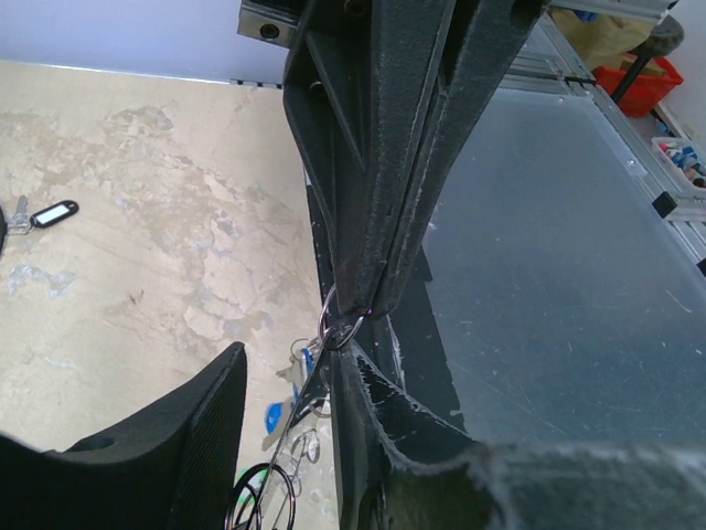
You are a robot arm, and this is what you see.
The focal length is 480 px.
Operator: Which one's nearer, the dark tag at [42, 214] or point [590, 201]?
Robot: Pretty sure it's the dark tag at [42, 214].
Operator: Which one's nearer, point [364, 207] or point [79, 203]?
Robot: Pretty sure it's point [364, 207].
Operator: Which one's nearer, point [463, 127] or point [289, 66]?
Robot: Pretty sure it's point [463, 127].
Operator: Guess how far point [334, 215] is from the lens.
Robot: Its depth is about 13.6 centimetres.
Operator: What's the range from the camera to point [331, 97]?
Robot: It's 12.9 centimetres away.
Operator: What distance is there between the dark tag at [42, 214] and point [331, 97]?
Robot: Estimated: 44.5 centimetres.
